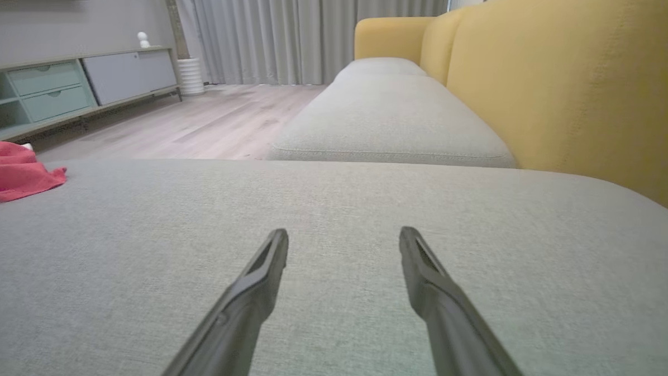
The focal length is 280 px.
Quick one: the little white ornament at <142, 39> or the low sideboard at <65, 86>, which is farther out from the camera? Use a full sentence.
Depth comparison of the low sideboard at <65, 86> and the little white ornament at <142, 39>: the farther is the little white ornament.
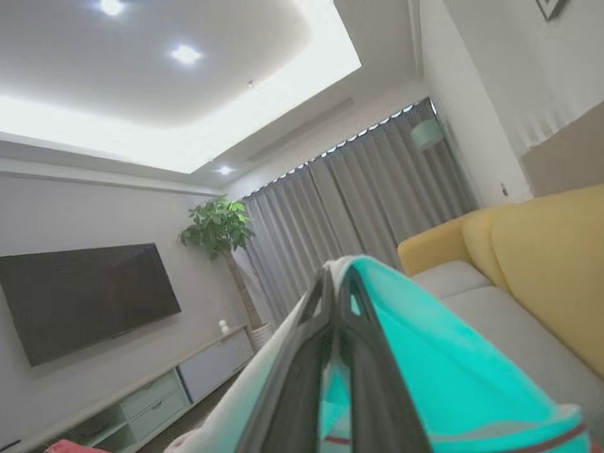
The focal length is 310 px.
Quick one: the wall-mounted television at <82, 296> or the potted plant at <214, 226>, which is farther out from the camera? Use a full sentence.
Depth comparison of the potted plant at <214, 226> and the wall-mounted television at <82, 296>: the farther is the potted plant.
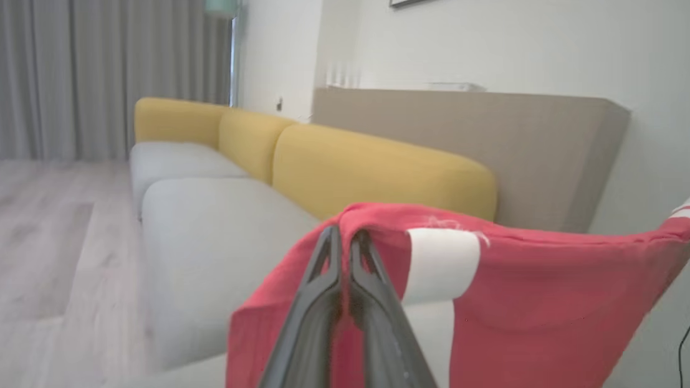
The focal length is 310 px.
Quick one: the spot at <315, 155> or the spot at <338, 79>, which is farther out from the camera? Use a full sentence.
Depth comparison of the spot at <338, 79> and the spot at <315, 155>: the farther is the spot at <338, 79>.
